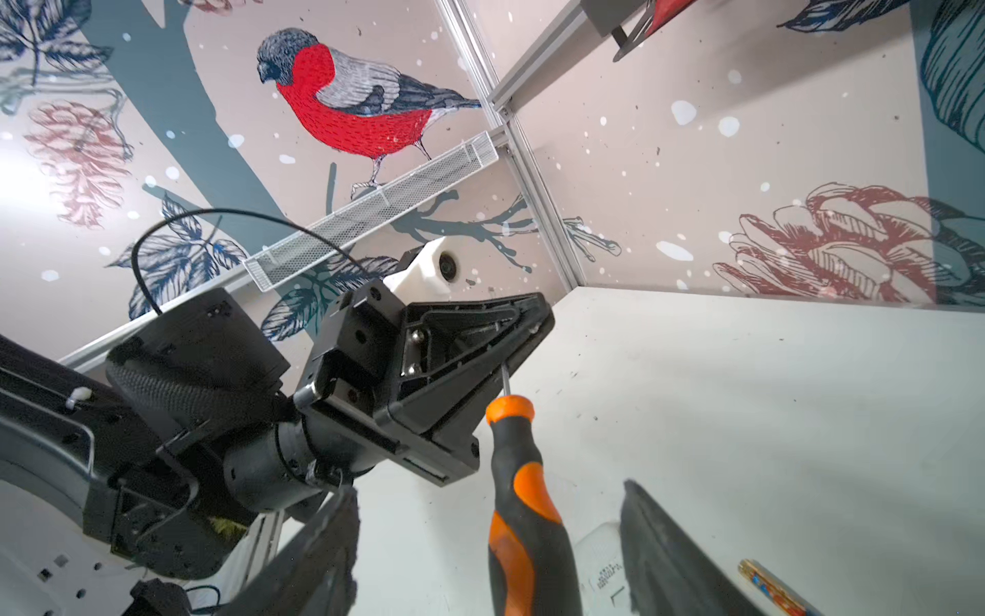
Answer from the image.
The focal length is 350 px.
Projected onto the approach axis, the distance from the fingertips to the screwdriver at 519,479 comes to 0.6 inches.
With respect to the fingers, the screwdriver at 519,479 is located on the right.
